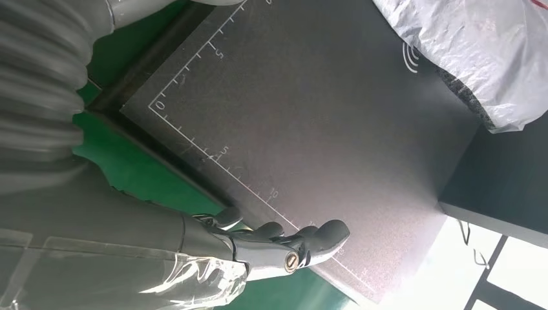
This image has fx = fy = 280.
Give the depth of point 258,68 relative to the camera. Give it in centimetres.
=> 16.8 cm
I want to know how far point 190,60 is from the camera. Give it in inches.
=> 5.8 in
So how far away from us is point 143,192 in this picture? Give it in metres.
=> 0.162 m
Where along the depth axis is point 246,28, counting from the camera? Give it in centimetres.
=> 16.0 cm
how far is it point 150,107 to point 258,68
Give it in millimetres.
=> 66 mm
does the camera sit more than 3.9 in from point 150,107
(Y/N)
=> Y
